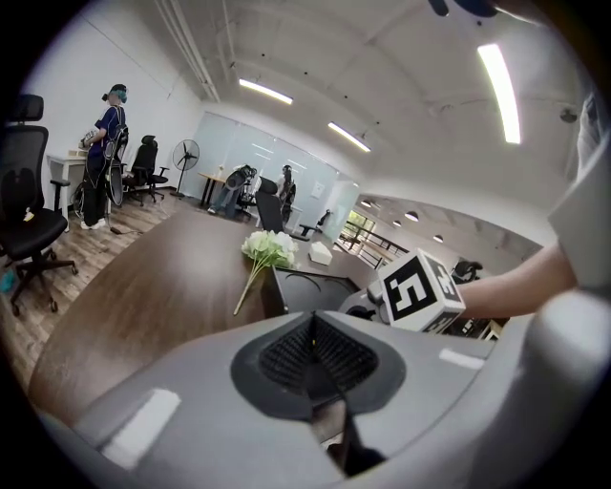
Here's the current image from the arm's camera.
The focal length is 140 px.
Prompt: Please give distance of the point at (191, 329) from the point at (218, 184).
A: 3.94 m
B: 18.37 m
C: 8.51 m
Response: A: 3.94 m

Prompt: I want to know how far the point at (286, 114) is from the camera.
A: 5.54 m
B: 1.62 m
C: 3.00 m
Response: C: 3.00 m

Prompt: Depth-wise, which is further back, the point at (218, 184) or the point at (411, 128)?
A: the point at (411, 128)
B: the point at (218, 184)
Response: B: the point at (218, 184)

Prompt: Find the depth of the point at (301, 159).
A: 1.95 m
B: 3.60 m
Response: B: 3.60 m

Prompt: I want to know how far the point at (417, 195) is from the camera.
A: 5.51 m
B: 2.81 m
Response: B: 2.81 m

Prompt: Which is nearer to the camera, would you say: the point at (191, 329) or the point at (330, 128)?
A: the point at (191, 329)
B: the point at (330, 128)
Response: A: the point at (191, 329)

